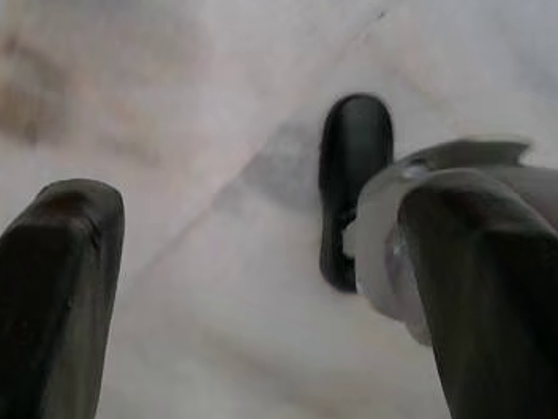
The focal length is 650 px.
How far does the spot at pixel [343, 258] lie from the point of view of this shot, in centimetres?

Roughly 62.3 centimetres from the viewpoint.

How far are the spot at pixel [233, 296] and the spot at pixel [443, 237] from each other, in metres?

Roughly 0.579 metres in a straight line.

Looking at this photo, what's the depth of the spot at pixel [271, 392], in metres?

Roughly 0.675 metres from the viewpoint.

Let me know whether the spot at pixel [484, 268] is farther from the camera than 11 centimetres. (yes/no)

no

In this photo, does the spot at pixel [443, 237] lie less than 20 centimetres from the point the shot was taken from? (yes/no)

yes

